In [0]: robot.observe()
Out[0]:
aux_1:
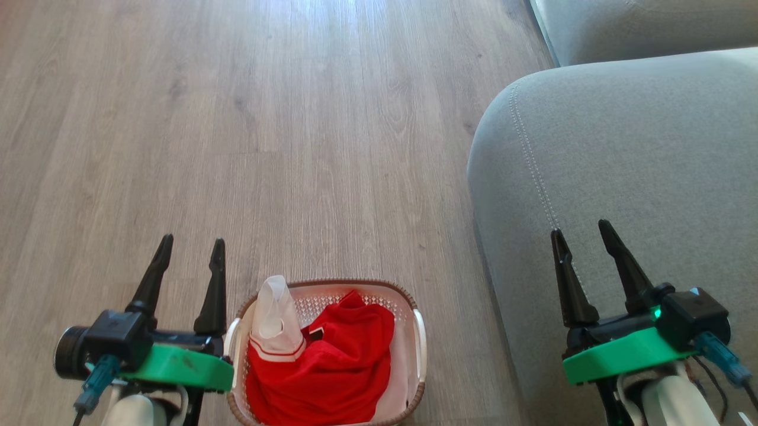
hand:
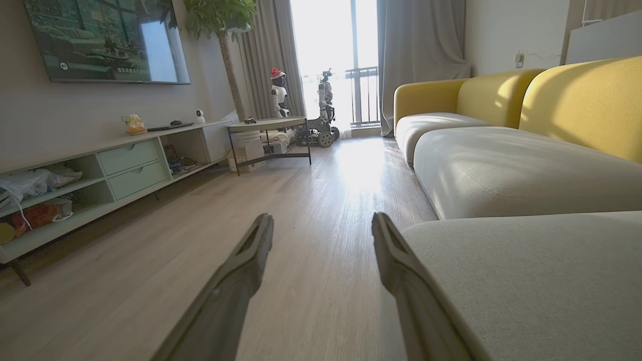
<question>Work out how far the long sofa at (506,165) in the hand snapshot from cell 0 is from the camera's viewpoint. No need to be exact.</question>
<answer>about 0.8 m</answer>
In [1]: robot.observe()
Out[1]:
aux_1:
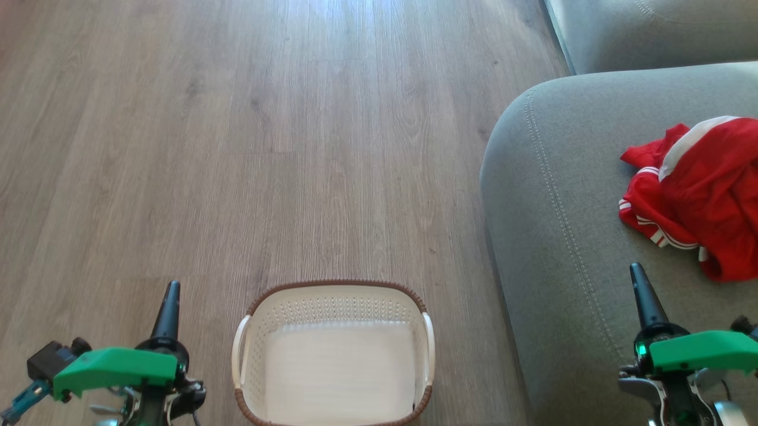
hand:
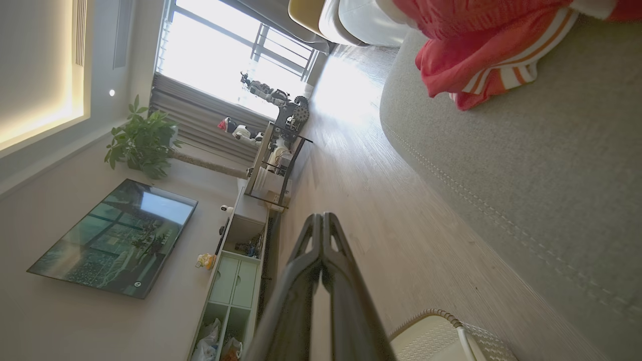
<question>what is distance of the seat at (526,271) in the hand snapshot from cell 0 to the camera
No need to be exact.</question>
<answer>about 0.3 m</answer>
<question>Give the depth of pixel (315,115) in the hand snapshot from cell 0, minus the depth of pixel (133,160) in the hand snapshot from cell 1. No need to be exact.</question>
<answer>0.8 m</answer>
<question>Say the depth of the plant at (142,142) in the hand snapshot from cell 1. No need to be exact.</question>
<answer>about 2.9 m</answer>
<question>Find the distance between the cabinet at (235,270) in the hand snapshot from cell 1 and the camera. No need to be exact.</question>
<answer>about 1.8 m</answer>
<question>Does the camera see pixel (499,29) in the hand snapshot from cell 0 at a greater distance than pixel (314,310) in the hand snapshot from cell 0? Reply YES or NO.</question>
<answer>YES</answer>
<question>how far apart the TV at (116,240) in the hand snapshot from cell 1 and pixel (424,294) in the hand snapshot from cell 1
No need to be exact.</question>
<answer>about 2.3 m</answer>
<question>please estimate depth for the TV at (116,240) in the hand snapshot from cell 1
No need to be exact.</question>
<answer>about 2.0 m</answer>
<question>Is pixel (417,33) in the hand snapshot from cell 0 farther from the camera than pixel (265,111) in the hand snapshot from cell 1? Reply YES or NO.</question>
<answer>NO</answer>
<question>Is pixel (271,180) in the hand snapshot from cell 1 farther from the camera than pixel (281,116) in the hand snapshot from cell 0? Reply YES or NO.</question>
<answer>NO</answer>
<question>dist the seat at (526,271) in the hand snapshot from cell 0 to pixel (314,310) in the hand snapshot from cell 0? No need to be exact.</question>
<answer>about 0.6 m</answer>
